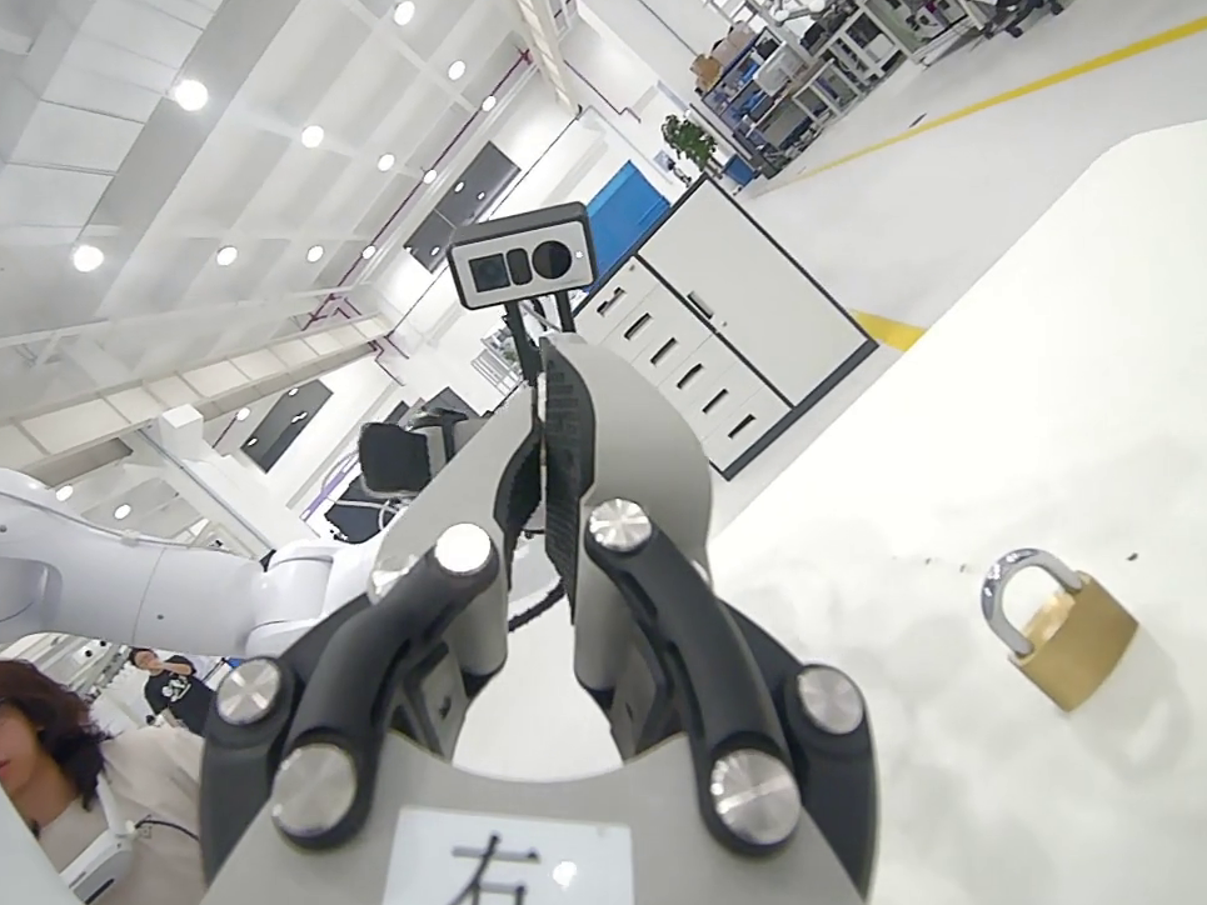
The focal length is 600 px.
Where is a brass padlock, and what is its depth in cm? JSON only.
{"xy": [1065, 624], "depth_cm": 21.5}
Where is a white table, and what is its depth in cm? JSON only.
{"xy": [1085, 319], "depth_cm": 35.6}
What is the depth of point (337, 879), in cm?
5.2
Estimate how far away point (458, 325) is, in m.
6.197
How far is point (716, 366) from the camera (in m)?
2.031
